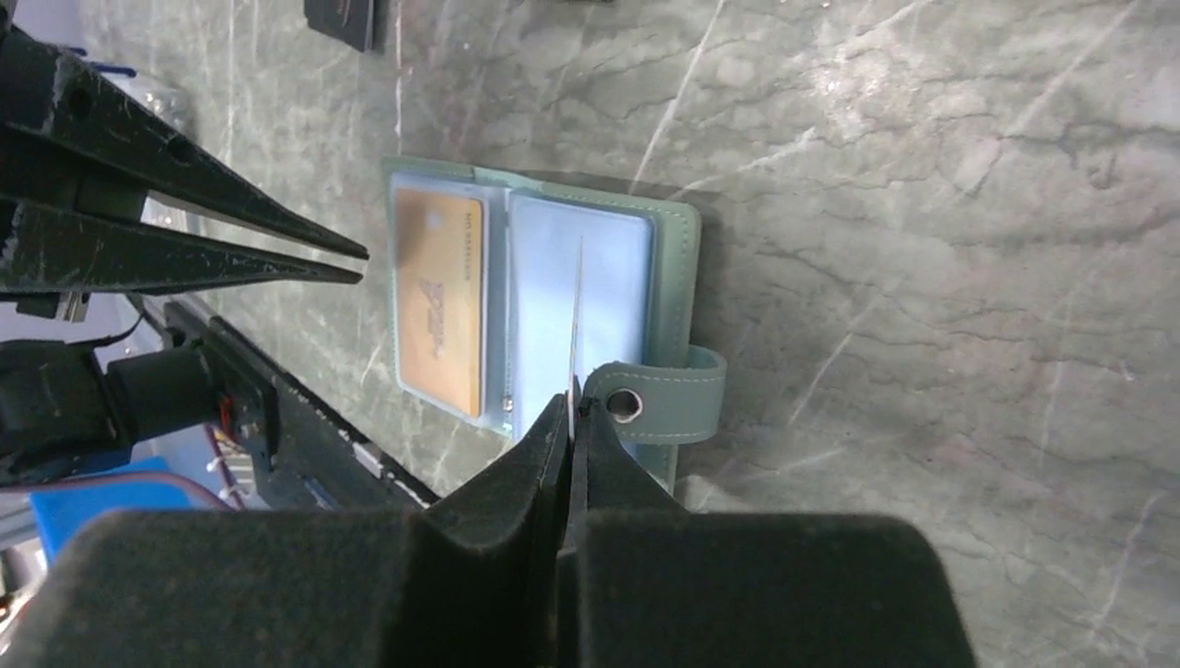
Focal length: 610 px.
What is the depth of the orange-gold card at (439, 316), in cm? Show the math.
Physical size ≈ 8.5 cm
Opposite edges: (438, 192), (441, 400)
Size in pixels = √((441 - 438)² + (400 - 192)²) = 208 px
Distance = focal length × physical size / size in pixels = 610 × 8.5 / 208 = 24.9 cm
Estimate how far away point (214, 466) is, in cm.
53.3
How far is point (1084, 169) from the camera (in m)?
0.113
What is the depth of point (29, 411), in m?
0.363
